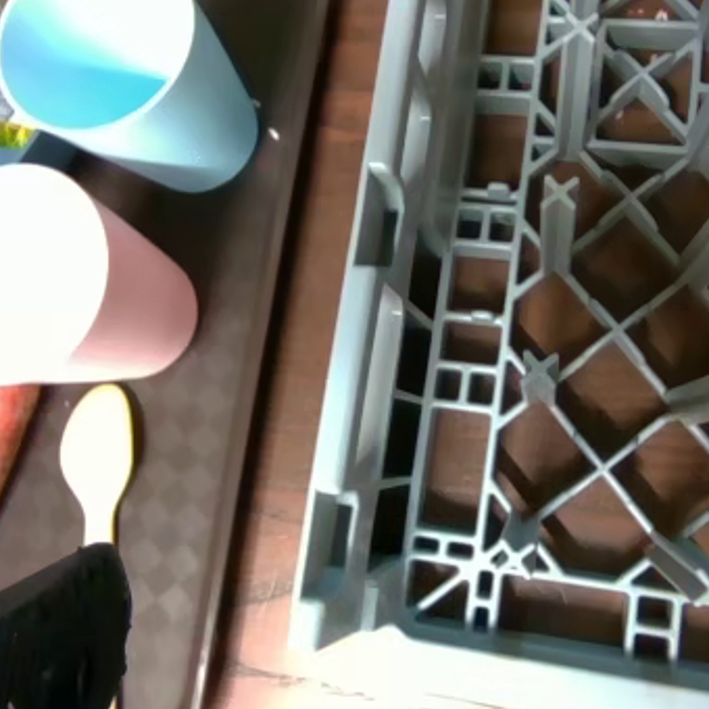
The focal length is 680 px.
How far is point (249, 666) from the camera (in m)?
0.283
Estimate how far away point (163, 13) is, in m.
0.257
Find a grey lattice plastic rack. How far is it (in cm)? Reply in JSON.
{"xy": [685, 82], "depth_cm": 28.6}
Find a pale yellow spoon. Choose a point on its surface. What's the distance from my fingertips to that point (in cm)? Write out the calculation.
Where the fingertips would meet: pixel (446, 600), depth ≈ 9.5 cm
Pale yellow spoon: pixel (101, 428), depth ≈ 29.8 cm
Forward = object depth - fingertip depth = 29.8 - 9.5 = 20.3 cm
Right of the fingertips ≈ -15.4 cm
Down from the fingertips ≈ -0.1 cm
Straight-line distance = √(forward² + right² + down²) = √(20.3² + (-15.4)² + (-0.1)²) = 25.5 cm
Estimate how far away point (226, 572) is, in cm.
29.0
